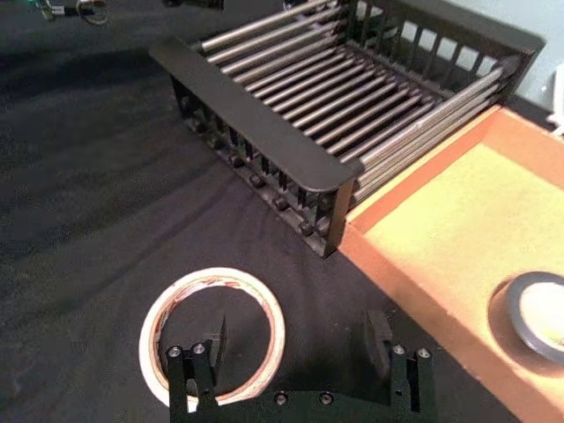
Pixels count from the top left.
Question: Less than 10 cm between the lens and the spot at (235, 111)?
Answer: No.

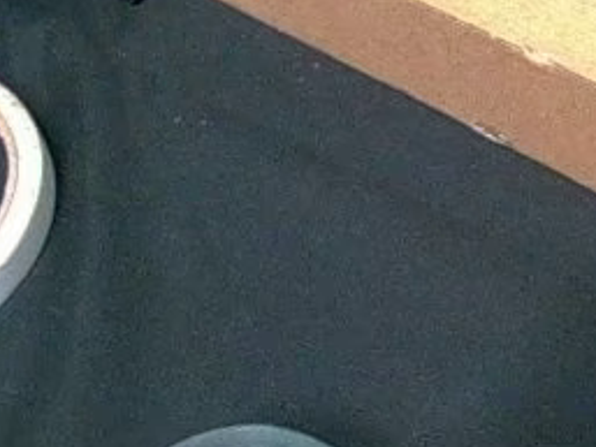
Question: Less than 10 cm between the lens and the spot at (511, 110)?
Answer: No.

